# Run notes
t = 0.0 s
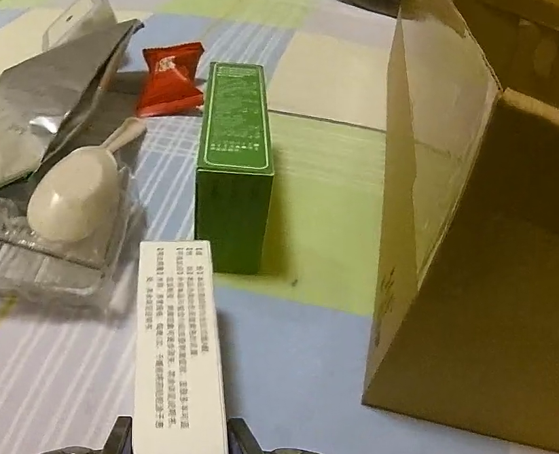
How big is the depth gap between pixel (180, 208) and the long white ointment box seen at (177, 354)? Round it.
13 centimetres
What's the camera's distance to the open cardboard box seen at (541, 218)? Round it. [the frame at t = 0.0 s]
12 centimetres
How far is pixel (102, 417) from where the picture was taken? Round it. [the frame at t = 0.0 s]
16 centimetres
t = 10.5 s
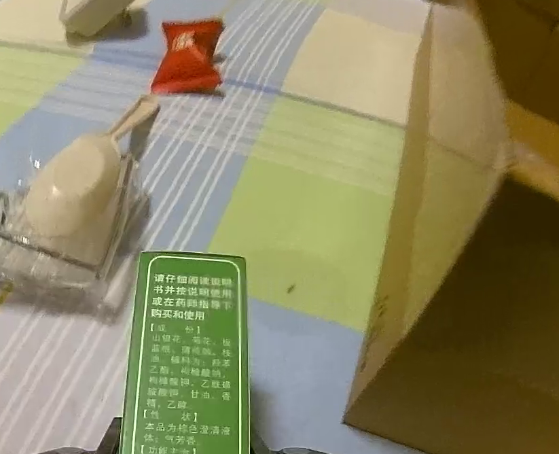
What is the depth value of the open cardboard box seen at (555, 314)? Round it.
12 centimetres
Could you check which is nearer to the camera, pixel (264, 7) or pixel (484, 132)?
pixel (484, 132)
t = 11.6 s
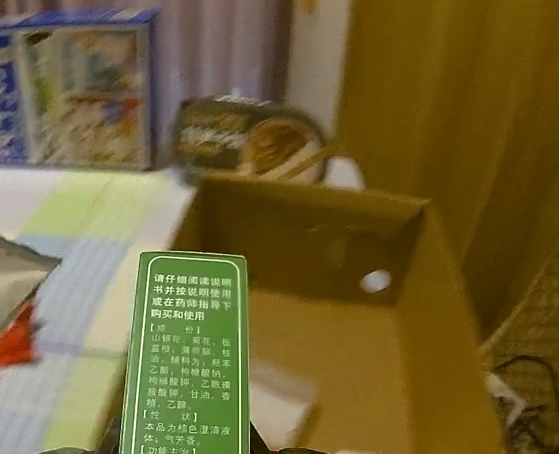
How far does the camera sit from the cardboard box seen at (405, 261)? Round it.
49 centimetres
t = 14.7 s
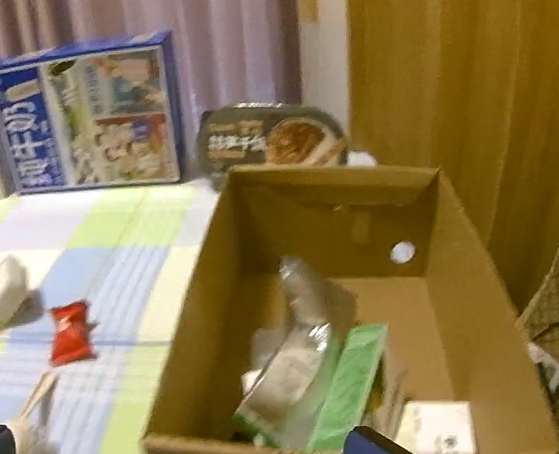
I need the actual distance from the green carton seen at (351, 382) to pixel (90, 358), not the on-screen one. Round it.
26 centimetres
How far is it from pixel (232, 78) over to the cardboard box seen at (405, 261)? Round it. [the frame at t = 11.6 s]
121 centimetres
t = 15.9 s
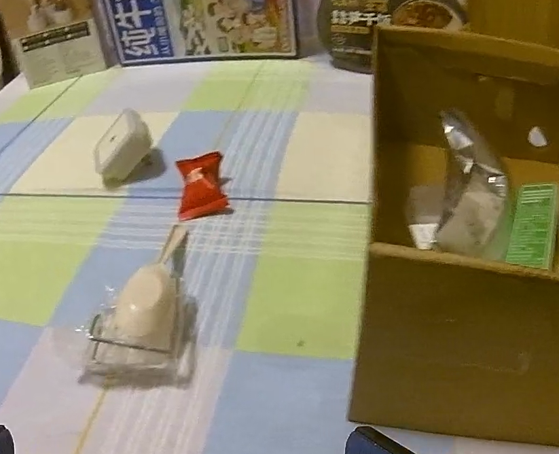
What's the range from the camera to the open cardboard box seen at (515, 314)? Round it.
20 centimetres
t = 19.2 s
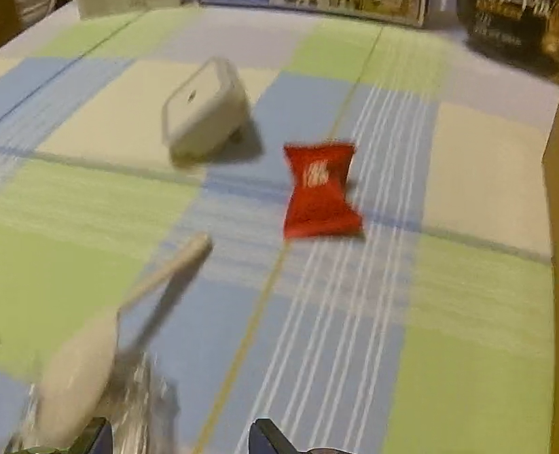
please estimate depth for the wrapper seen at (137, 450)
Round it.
17 centimetres
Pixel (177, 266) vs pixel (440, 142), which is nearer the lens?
pixel (177, 266)
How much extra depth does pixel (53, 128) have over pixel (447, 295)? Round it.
12 centimetres
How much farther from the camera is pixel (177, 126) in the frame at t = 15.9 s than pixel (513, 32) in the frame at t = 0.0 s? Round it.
20 centimetres
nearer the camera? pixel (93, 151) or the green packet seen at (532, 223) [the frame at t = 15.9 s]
the green packet seen at (532, 223)
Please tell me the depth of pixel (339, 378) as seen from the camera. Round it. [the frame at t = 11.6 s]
44 centimetres
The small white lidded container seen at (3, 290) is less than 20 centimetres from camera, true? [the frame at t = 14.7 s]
no
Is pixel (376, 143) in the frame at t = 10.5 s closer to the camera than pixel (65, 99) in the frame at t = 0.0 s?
no
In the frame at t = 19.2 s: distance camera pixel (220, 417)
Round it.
21 centimetres
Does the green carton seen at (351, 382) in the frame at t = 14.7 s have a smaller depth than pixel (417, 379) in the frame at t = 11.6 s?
yes
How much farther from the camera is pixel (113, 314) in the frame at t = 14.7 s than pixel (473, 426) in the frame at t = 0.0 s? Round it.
33 centimetres
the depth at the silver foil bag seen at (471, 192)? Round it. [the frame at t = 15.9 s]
31 centimetres
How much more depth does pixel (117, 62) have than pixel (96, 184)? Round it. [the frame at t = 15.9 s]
26 centimetres
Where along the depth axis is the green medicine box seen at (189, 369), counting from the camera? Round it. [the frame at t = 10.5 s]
11 centimetres
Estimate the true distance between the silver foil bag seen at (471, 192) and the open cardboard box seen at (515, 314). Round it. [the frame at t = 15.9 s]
12 centimetres
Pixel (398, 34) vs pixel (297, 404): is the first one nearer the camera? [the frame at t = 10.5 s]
no
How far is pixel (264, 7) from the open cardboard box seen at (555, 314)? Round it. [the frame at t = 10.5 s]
40 centimetres
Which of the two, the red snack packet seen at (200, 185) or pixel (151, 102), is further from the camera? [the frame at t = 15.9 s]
pixel (151, 102)
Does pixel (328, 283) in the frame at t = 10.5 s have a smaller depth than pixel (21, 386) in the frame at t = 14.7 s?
yes
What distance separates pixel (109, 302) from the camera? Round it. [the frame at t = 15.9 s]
37 centimetres
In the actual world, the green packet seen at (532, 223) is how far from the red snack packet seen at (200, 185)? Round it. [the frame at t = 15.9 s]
28 centimetres
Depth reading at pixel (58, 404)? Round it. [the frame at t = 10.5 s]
17 centimetres
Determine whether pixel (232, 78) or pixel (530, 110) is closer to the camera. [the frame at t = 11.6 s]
pixel (530, 110)
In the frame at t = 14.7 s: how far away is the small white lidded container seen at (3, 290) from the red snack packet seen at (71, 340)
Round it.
10 centimetres
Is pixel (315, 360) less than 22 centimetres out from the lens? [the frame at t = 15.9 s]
no
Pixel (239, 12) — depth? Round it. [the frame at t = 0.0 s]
51 centimetres
